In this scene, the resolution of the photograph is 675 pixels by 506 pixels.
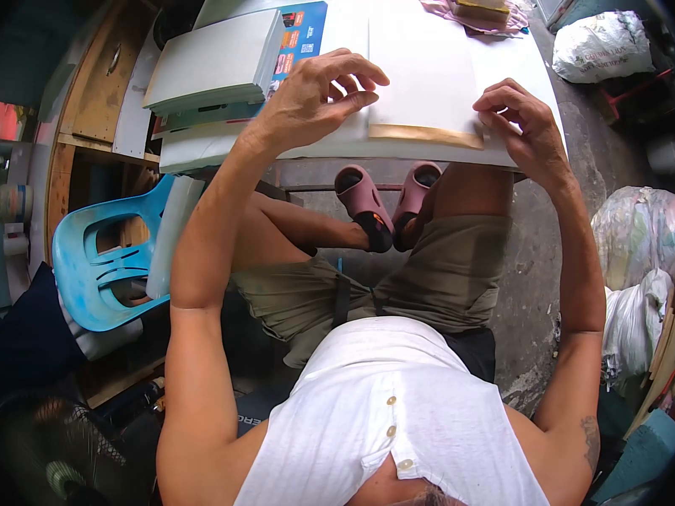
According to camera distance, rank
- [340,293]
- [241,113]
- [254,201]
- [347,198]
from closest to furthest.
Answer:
[241,113], [340,293], [254,201], [347,198]

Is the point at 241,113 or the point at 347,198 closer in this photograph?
the point at 241,113

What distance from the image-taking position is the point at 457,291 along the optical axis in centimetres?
40.6

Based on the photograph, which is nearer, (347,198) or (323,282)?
(323,282)

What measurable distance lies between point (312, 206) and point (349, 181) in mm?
351

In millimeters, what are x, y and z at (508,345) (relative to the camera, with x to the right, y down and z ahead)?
(835, 460, 1008)

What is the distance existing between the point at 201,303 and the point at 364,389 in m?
0.21

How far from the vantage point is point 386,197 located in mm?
1013

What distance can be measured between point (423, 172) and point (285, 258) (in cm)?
44.7

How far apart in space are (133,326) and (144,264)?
275 mm

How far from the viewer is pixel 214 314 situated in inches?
11.87

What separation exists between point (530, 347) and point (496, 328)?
28.1 cm

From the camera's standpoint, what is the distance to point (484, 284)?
0.39 metres

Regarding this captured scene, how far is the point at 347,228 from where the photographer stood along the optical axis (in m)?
0.67

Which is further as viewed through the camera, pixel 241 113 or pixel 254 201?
pixel 254 201

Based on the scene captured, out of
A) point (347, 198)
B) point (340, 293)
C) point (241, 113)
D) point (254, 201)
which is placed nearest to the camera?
point (241, 113)

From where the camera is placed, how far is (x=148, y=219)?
67.8 centimetres

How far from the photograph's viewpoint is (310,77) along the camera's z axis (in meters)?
0.18

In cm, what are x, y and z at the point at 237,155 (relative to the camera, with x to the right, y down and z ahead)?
(-9.2, -8.9, 21.4)

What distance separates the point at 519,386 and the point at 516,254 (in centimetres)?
75.0

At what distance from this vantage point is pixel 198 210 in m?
0.24

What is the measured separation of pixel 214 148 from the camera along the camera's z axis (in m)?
0.30

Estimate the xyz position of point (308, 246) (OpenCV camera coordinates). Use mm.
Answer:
(-65, -14, 572)
